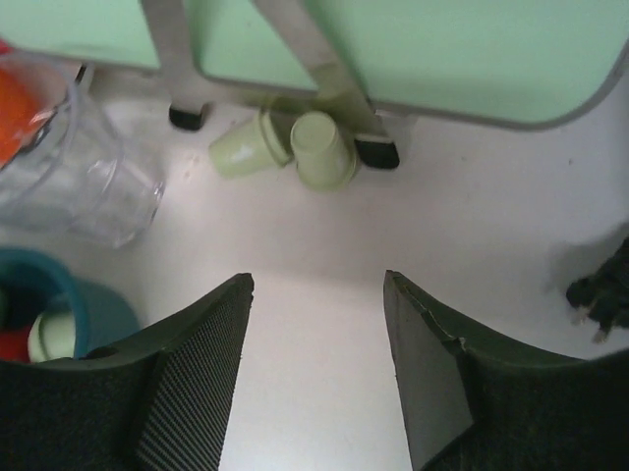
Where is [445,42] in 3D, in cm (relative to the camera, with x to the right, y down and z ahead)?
(5.4, -8.2, 16.0)

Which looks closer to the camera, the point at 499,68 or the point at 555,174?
the point at 499,68

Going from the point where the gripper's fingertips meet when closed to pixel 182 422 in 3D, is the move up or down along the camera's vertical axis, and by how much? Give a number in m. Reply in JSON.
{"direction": "down", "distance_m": 0.020}

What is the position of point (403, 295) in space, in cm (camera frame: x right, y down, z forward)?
(2.6, 1.7, 11.4)

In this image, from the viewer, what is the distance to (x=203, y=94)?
220 millimetres

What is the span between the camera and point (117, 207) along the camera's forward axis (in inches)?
8.45

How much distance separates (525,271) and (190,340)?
182 mm

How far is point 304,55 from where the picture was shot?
0.17m

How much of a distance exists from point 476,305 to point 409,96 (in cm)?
11.2

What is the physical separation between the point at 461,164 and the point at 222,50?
0.14m

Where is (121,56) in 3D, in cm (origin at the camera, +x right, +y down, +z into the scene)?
(-11.1, -10.3, 21.6)

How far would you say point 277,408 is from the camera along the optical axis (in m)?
0.20

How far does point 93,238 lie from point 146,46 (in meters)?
0.11

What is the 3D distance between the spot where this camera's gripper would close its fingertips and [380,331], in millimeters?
77

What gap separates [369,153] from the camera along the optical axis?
0.739 feet

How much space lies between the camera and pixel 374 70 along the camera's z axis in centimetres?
17.7

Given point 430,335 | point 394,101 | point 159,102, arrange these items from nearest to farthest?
point 430,335, point 394,101, point 159,102

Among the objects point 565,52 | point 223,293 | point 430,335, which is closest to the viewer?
point 430,335

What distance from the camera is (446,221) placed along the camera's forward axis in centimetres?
21.7

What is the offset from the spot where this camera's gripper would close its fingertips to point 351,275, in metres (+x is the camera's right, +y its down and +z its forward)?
(0.025, 0.003, 0.069)

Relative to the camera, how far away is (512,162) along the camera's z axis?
0.22 meters

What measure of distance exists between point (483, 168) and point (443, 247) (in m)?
0.05

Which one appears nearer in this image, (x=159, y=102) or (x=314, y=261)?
(x=314, y=261)

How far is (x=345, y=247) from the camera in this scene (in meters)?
0.22

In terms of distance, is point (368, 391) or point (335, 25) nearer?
point (335, 25)

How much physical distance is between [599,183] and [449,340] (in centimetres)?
18.6

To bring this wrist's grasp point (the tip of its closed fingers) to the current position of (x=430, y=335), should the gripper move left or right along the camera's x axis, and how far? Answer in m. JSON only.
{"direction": "right", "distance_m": 0.031}
